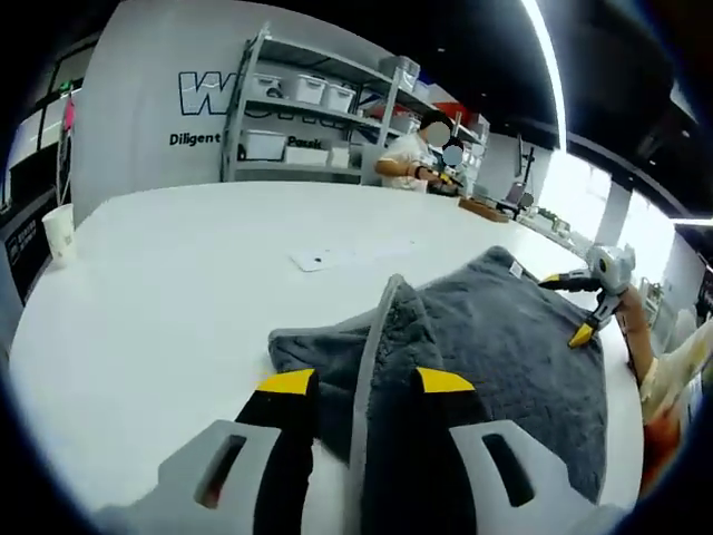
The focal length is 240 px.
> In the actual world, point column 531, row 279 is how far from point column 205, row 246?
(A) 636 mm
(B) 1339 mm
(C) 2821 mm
(A) 636 mm
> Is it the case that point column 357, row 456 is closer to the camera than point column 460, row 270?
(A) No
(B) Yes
(B) Yes
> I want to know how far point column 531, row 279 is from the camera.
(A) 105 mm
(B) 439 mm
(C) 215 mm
(B) 439 mm
